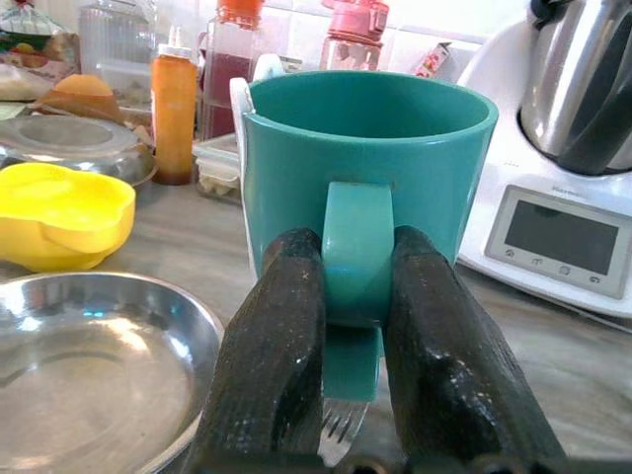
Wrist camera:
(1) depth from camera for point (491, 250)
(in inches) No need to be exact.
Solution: It's about 16 in away.
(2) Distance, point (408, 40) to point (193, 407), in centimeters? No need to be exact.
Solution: My estimate is 64 cm.
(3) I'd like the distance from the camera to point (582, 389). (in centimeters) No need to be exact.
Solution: 29 cm from the camera.
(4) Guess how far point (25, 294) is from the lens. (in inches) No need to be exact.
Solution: 9 in, roughly.
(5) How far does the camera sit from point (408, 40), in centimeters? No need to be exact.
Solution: 65 cm or so.
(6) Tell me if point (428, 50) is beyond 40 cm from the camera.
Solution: Yes
